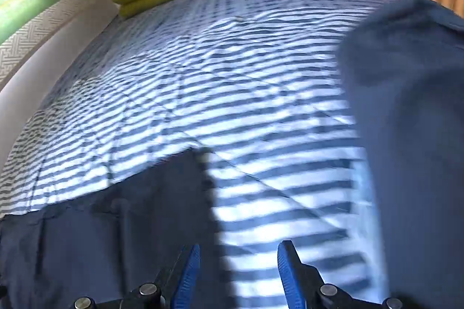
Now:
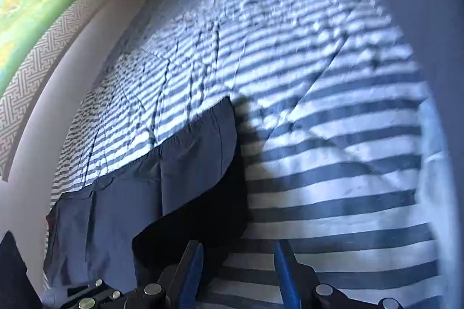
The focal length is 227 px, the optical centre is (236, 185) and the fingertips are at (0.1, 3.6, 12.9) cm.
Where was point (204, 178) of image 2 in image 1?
[169, 218]
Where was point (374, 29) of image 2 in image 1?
[323, 98]
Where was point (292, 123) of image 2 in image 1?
[250, 175]
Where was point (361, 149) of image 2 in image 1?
[306, 199]
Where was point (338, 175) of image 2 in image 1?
[287, 218]
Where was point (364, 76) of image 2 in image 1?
[312, 140]
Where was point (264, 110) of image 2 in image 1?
[224, 162]
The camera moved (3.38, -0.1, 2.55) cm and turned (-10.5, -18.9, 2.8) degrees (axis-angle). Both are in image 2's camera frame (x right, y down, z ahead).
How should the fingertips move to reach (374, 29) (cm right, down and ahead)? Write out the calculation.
In image 1: (323, 98)
Lens distortion: too large to triangulate
Depth ≈ 13.4 cm
Right of the camera ≈ 12.0 cm
Down from the camera ≈ -13.6 cm
From the fingertips = (right, down, depth) - fingertips = (12.0, -13.6, 13.4) - (0.1, 3.6, 12.9) = (11.9, -17.2, 0.5) cm
Between the fingers? no
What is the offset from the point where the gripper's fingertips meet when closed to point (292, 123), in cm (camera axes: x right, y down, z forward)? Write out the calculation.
In image 1: (250, 175)
Lens distortion: too large to triangulate
Depth ≈ 15.8 cm
Right of the camera ≈ 4.1 cm
Down from the camera ≈ -4.5 cm
From the fingertips = (right, down, depth) - fingertips = (4.1, -4.5, 15.8) - (0.1, 3.6, 12.9) = (4.0, -8.1, 2.9) cm
Between the fingers? no
